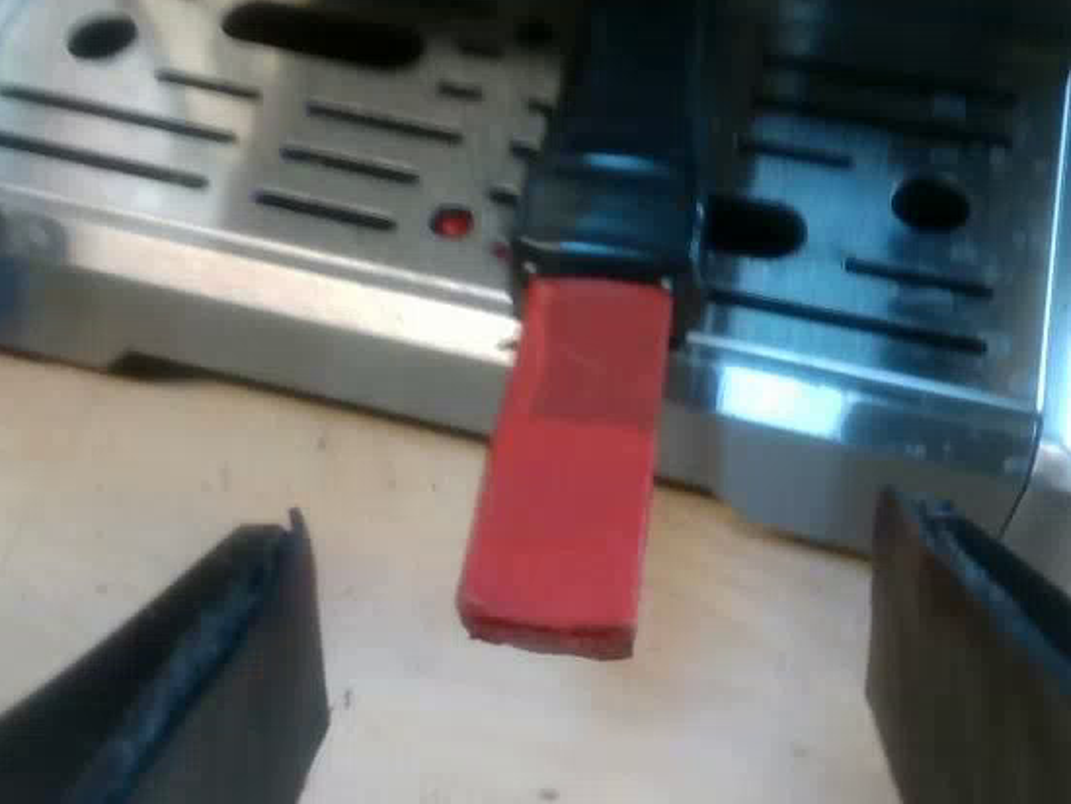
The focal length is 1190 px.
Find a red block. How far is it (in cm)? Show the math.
Pixel: (556, 549)
Edge pixels: (490, 456), (652, 475)
Apparent size = √((652 − 490)² + (475 − 456)²) = 163 px
Actual size ≈ 2.0 cm
Distance = focal length × actual size ÷ apparent size = 1190 × 2.0 ÷ 163 = 14.6 cm
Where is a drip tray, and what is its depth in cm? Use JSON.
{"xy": [238, 155], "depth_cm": 30.1}
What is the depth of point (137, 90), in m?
0.313
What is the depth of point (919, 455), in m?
0.254
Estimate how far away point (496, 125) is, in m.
0.306
